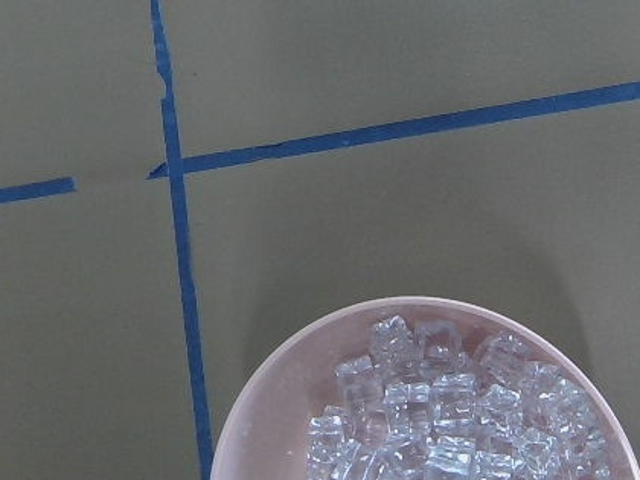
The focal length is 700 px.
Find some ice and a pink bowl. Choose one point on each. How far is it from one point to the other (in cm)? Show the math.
Ice: pixel (453, 390), depth ~ 37.8 cm
Pink bowl: pixel (259, 457), depth ~ 36.4 cm
Gap across the image ~ 10.5 cm
Depth gap = 37.8 - 36.4 = 1.4 cm
Distance = sqrt(gap across the image**2 + depth gap**2) = sqrt(10.5**2 + 1.4**2) = 10.6 cm
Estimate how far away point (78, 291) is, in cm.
46.1
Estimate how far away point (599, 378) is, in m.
0.403
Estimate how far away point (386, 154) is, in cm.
43.2
